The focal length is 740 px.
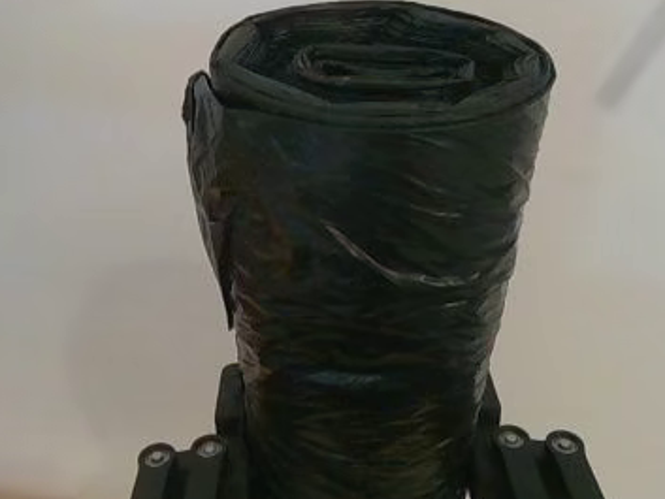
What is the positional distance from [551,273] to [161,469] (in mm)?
156

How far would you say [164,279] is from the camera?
262mm

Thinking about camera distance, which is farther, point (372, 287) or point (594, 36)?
point (594, 36)

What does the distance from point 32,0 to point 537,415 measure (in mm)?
226

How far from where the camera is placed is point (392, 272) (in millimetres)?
103

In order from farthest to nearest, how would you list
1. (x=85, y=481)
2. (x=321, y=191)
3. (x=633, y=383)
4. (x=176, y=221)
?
(x=85, y=481), (x=633, y=383), (x=176, y=221), (x=321, y=191)

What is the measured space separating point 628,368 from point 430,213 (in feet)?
0.662

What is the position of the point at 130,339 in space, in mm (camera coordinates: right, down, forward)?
(-75, 34, 276)

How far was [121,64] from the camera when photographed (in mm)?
221

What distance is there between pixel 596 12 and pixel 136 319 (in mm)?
184

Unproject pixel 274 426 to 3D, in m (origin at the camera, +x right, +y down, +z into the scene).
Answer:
(-0.010, 0.031, 0.133)

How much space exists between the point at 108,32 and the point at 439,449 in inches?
6.13

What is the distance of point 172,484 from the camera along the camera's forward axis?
14.3 centimetres

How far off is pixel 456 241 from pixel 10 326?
0.733 ft

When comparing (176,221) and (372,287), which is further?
(176,221)

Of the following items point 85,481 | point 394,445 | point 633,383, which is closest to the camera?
point 394,445

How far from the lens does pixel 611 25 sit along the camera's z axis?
0.690ft

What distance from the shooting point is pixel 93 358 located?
11.09 inches

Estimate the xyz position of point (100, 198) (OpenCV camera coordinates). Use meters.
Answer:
(-0.077, -0.017, 0.246)

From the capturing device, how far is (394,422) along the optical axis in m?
0.124

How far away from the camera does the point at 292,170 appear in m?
0.097

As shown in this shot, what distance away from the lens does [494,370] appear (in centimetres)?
27.4

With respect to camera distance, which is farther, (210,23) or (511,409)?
(511,409)
